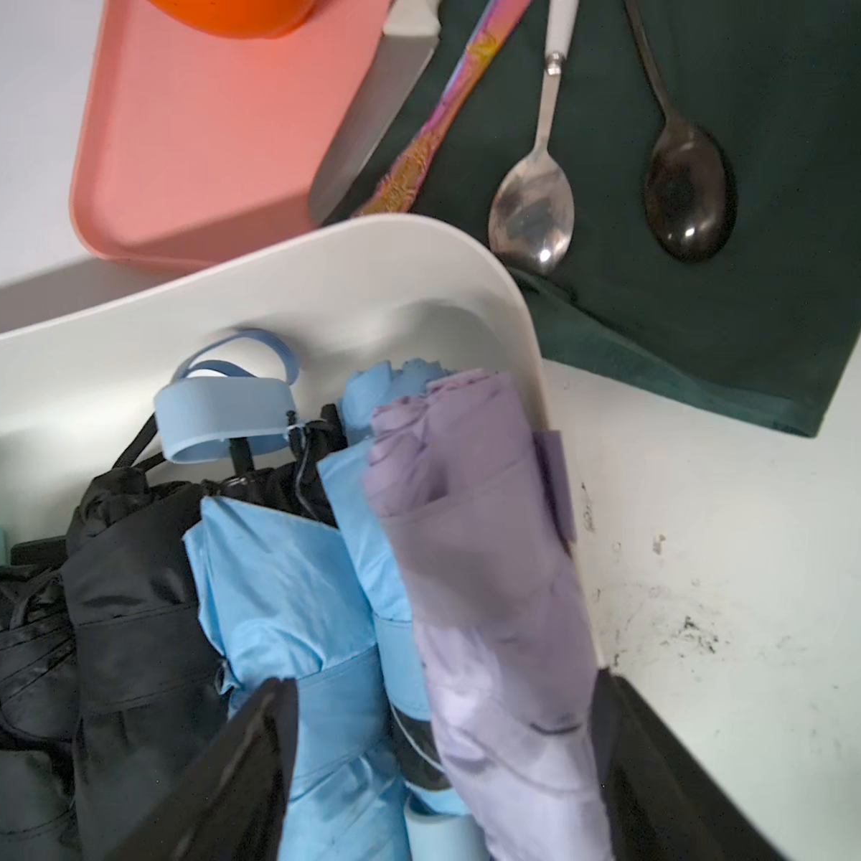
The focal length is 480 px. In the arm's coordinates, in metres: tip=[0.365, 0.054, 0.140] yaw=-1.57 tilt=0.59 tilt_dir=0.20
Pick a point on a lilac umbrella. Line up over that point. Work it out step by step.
Lilac umbrella: at (493, 597)
Spot straight below the gripper: (457, 654)
Offset right in the picture ≈ 0.009 m
Offset up in the picture ≈ 0.014 m
Picture right, in the arm's axes = (cos(yaw), sin(yaw)) = (cos(-1.57), sin(-1.57)) = (0.001, -1.000)
Picture up, in the arm's axes = (-sin(yaw), cos(yaw)) = (1.000, 0.001)
Move = offset right * picture right + offset up * picture up = 0.009 * (0.001, -1.000) + 0.014 * (1.000, 0.001) = (0.014, -0.009) m
New position = tip + move = (0.365, 0.054) + (0.014, -0.009) = (0.379, 0.045) m
Length of the move = sqrt(0.014^2 + (-0.009)^2) = 0.017 m
Lined up to begin with (within 0.02 m)? 0.017 < 0.02, so yes
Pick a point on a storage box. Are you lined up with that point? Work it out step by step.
Storage box: at (123, 357)
Spot straight below the gripper: (457, 654)
Offset right in the picture ≈ -0.154 m
Offset up in the picture ≈ 0.091 m
Picture right, in the arm's axes = (cos(yaw), sin(yaw)) = (cos(-1.57), sin(-1.57)) = (0.001, -1.000)
Picture up, in the arm's axes = (-sin(yaw), cos(yaw)) = (1.000, 0.001)
Move = offset right * picture right + offset up * picture up = -0.154 * (0.001, -1.000) + 0.091 * (1.000, 0.001) = (0.091, 0.154) m
New position = tip + move = (0.365, 0.054) + (0.091, 0.154) = (0.456, 0.208) m
Length of the move = sqrt(0.091^2 + 0.154^2) = 0.179 m
Lined up (within 0.02 m)? 0.179 >= 0.02, so no
